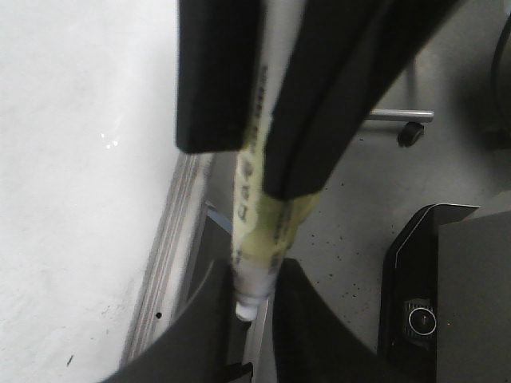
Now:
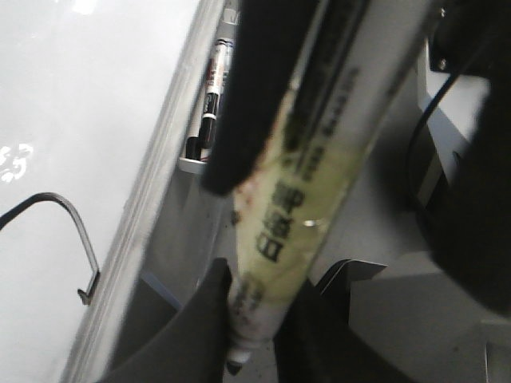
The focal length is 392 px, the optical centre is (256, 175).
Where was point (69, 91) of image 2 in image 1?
[116, 24]
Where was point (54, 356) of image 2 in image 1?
[131, 275]
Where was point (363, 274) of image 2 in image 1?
[452, 216]
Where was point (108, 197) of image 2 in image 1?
[165, 128]
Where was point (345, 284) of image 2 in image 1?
[432, 229]
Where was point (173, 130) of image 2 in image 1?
hidden
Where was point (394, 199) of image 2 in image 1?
[486, 135]
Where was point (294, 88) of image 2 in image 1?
moved
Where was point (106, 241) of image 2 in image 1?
[168, 170]
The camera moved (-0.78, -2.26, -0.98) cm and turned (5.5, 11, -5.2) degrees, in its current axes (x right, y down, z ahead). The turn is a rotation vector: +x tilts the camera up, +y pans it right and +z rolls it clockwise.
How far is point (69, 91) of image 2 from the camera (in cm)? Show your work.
Same point in image 1: (116, 24)
Lens distortion: small
Without the rotation = (116, 24) rotated by (-5.5, -11, 5.2) degrees = (45, 39)
Disparity in y = 39 − 91 = -52 px
Pixels from centre = 39 − 175 = -136 px
Depth = (focal length × move down − pixels from centre × move ahead) / disparity = (392 × (-2.26) − (-136) × (-0.98)) / (-52) = (-885.92 − 133.28) / (-52) = -1019.2 / (-52) = 19.6 cm
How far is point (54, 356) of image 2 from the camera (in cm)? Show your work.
Same point in image 1: (131, 275)
Lens distortion: small
Without the rotation = (131, 275) rotated by (-5.5, -11, 5.2) degrees = (24, 310)
Disparity in y = 310 − 356 = -46 px
Pixels from centre = 310 − 175 = 135 px
Depth = (focal length × move down − pixels from centre × move ahead) / disparity = (392 × (-2.26) − 135 × (-0.98)) / (-46) = (-885.92 − (-132.3)) / (-46) = -753.62 / (-46) = 16.4 cm
